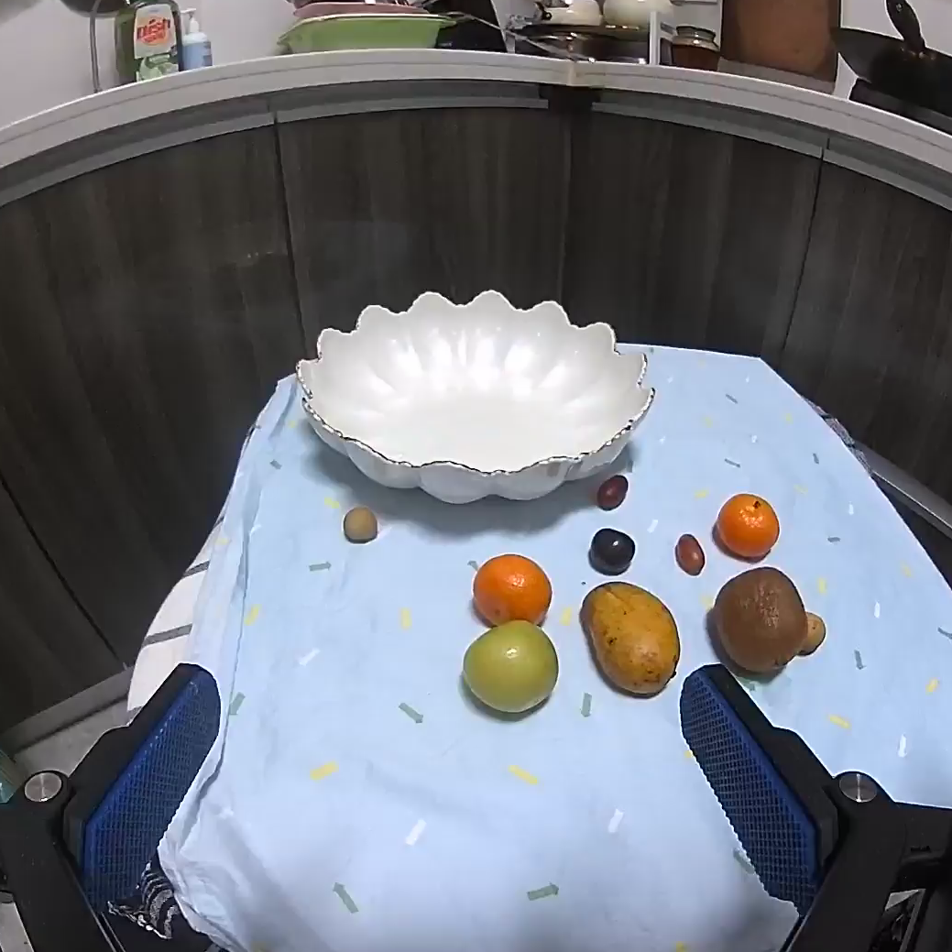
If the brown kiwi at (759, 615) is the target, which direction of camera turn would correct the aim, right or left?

Right.

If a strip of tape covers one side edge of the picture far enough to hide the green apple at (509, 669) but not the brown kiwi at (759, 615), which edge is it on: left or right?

Left.

